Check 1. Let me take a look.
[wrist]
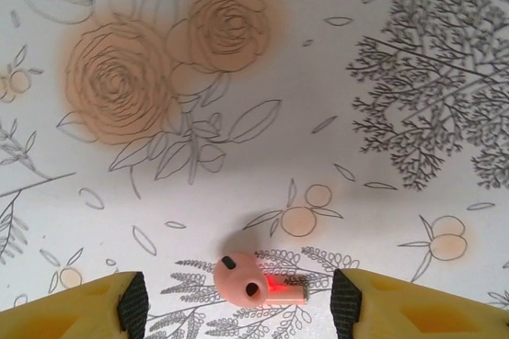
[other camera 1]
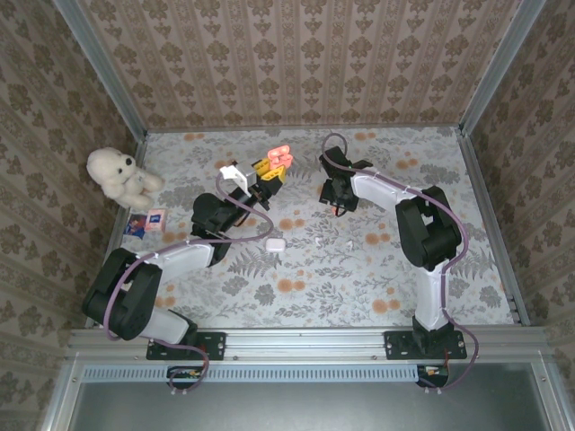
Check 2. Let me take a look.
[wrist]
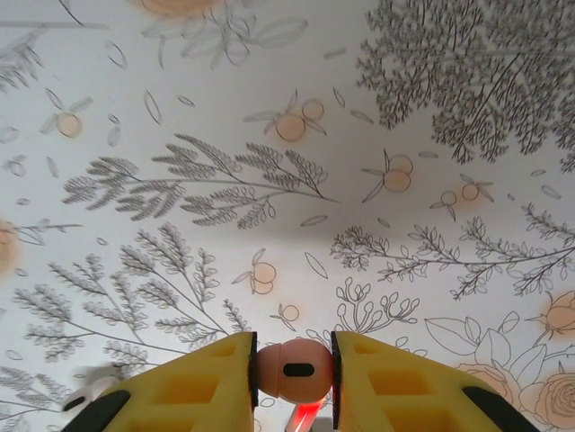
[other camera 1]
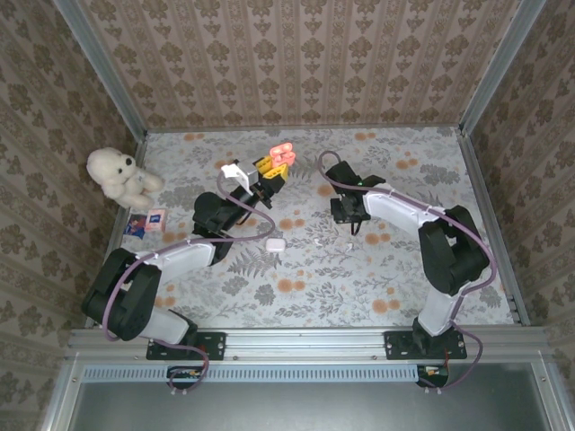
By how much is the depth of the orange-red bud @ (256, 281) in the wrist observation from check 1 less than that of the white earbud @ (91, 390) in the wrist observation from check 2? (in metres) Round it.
0.04 m

